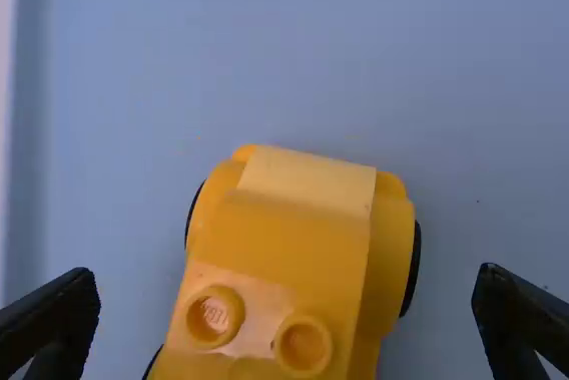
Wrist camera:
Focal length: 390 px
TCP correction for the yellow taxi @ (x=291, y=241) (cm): right: 0.1, then up: 1.9
